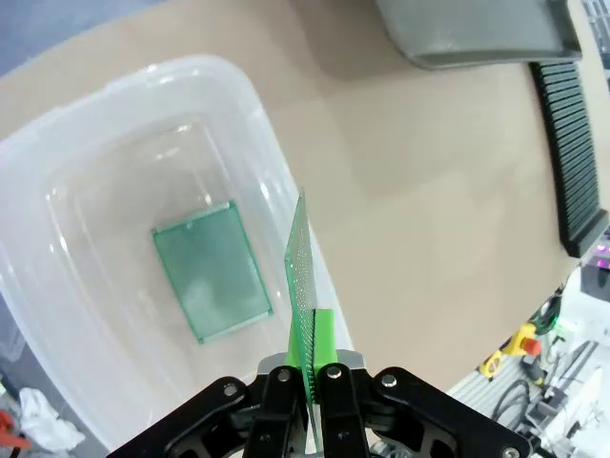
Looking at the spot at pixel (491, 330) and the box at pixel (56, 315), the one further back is the spot at pixel (491, 330).
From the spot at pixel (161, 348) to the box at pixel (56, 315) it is 11.1 cm.
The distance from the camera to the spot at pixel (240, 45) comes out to 29.2 cm.
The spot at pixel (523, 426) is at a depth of 85.3 cm.
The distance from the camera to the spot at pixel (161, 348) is 30.5 cm.
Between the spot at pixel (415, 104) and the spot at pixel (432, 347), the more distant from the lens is the spot at pixel (432, 347).
